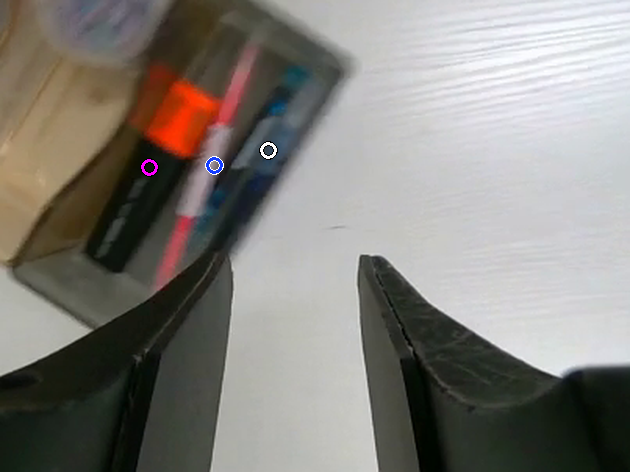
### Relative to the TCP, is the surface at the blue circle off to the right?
No

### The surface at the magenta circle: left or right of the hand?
Left

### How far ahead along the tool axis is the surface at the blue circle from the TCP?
130mm

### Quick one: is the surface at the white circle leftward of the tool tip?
Yes

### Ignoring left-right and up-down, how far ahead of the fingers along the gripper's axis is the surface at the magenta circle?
127mm

